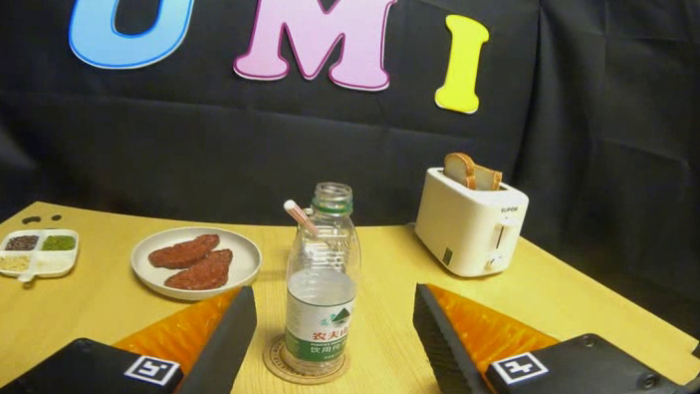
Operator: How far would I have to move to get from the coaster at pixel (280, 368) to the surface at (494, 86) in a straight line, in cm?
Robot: Straight line: 92.3 centimetres.
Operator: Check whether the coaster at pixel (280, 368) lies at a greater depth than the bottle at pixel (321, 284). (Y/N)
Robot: Y
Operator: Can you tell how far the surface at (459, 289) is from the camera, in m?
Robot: Approximately 0.472 metres.
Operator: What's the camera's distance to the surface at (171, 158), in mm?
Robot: Close to 569 millimetres.
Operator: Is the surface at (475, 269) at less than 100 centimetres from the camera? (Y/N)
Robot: Y
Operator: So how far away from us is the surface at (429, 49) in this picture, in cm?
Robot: I'd estimate 70.8 centimetres.
